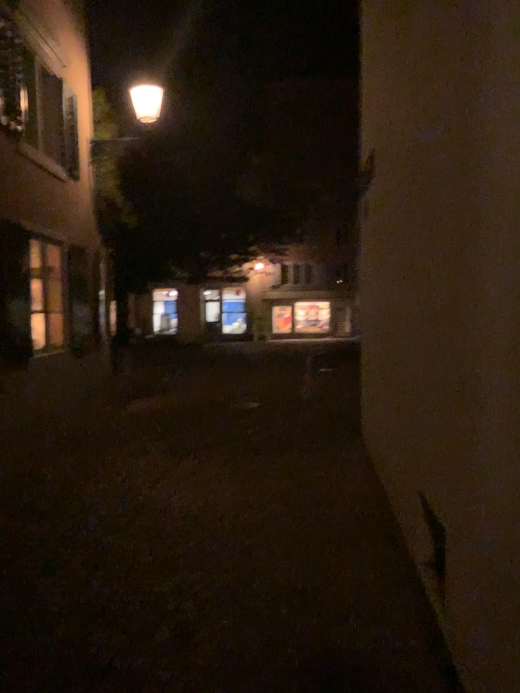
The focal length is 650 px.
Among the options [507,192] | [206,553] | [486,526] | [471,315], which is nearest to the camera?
[507,192]

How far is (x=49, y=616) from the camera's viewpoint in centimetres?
321

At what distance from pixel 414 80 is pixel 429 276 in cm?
88

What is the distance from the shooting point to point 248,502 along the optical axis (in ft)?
15.7

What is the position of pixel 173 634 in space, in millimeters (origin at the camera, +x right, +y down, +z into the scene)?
(-400, 1334, 2985)

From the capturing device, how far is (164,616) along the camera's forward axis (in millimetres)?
3150

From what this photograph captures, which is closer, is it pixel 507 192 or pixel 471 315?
pixel 507 192

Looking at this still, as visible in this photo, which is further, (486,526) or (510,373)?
(486,526)

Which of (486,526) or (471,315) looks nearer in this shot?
(486,526)

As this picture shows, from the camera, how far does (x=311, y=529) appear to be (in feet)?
13.7

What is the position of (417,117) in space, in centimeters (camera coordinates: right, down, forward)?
(66, -97, 272)

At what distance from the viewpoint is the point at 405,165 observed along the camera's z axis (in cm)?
302

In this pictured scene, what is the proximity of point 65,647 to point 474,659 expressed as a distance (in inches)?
75.9

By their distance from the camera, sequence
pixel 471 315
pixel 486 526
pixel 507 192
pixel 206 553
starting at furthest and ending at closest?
pixel 206 553, pixel 471 315, pixel 486 526, pixel 507 192

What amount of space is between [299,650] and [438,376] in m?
1.36

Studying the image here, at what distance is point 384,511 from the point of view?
165 inches

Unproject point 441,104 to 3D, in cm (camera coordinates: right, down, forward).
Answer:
(64, -85, 229)

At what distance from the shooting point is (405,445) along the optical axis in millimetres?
3140

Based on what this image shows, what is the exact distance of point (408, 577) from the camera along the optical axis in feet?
10.8

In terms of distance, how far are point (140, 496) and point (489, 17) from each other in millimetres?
4148

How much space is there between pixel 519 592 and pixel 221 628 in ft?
5.87

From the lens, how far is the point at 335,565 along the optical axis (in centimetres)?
362

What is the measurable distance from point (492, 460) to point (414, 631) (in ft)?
4.75
